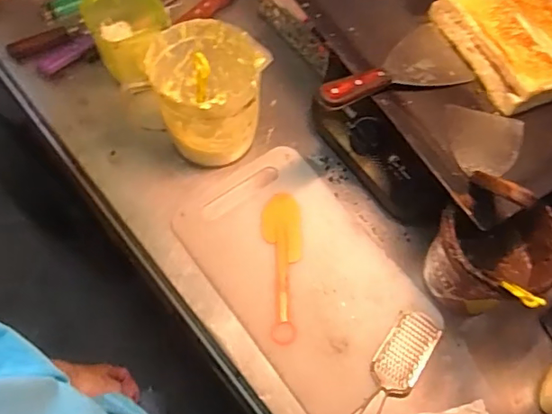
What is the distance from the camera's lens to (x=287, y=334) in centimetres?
60.3

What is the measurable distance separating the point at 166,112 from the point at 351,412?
0.403m

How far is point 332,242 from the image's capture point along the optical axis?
0.653 m

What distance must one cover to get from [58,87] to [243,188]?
31.3 cm

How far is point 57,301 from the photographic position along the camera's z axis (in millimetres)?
1487

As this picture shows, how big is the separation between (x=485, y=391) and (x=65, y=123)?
2.128 ft

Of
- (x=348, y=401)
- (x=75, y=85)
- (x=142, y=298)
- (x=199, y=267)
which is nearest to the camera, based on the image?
(x=348, y=401)

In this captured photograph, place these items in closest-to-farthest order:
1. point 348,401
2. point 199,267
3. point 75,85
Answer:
point 348,401
point 199,267
point 75,85

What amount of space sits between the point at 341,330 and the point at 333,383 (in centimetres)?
6.0

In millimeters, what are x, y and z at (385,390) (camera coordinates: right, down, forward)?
(124, 207, 574)

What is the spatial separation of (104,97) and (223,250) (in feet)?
0.962

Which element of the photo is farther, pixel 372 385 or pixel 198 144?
pixel 198 144

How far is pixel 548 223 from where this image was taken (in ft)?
1.806

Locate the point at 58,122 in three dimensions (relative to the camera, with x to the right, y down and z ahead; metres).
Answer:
(-0.303, -0.117, 0.734)

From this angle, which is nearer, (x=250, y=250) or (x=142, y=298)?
(x=250, y=250)

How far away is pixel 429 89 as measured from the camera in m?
0.595

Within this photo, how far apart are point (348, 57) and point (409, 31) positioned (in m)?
0.079

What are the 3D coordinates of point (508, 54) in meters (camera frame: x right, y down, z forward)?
(0.264, -0.173, 0.575)

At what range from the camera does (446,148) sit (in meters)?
0.562

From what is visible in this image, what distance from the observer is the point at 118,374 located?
722 millimetres

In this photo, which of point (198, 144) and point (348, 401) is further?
point (198, 144)

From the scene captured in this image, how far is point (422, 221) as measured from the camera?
65.9 centimetres

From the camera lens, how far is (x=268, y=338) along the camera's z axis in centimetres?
60.2
